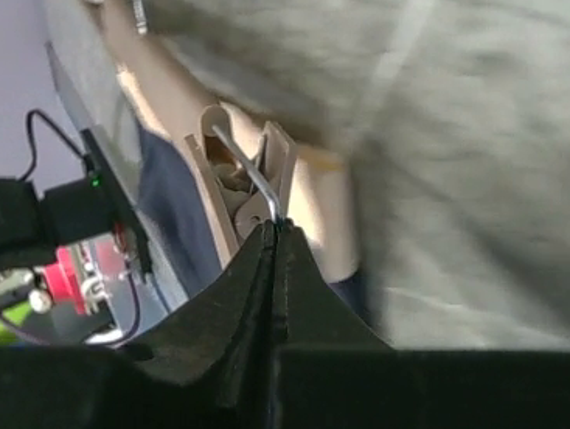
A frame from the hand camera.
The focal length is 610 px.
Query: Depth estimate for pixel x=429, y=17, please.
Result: 13.1 centimeters.
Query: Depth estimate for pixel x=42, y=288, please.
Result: 161.6 centimeters.
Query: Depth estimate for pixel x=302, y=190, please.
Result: 18.2 centimeters.
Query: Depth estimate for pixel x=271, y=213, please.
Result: 15.9 centimeters.
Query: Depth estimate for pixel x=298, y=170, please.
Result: 18.0 centimeters.
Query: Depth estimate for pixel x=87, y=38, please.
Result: 52.1 centimeters.
